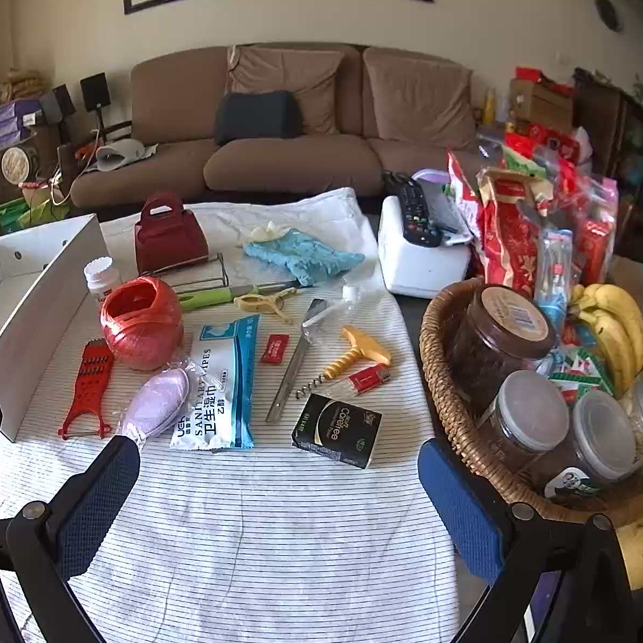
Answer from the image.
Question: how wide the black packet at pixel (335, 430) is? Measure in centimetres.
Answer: about 7.2 cm

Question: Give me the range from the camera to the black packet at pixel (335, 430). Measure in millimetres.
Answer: about 288 mm

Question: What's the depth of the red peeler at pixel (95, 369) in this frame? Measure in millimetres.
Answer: about 375 mm

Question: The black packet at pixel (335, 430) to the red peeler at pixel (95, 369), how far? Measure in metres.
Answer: about 0.296 m

